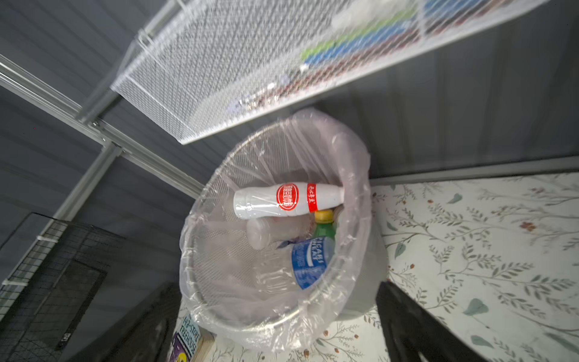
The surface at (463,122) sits 33.0 cm from the camera.
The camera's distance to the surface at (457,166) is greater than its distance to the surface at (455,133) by 6.8 cm.
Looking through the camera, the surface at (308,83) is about 18.8 cm away.
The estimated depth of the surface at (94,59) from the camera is 39.2 cm.
